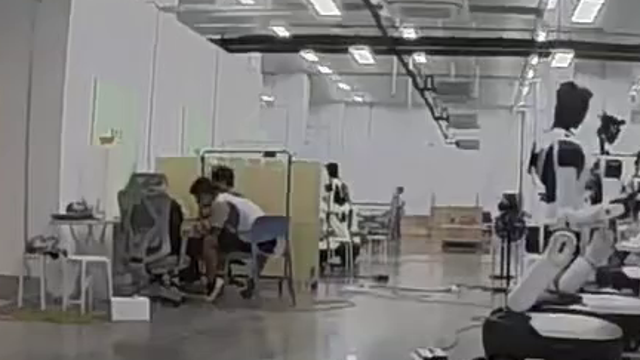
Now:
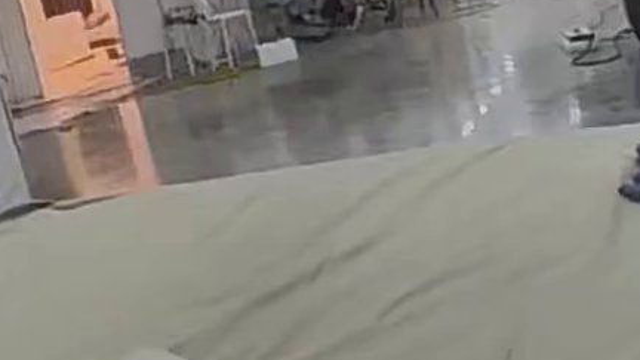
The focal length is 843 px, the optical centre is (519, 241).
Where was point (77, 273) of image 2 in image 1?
out of view
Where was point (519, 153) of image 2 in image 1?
out of view
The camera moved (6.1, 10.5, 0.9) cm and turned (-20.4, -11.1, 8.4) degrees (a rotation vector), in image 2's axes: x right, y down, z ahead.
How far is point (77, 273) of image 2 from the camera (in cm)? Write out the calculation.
In image 1: out of view, so can't triangulate
Depth ≈ 93.7 cm
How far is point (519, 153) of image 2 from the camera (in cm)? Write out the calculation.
In image 1: out of view, so can't triangulate
Depth ≈ 110.3 cm
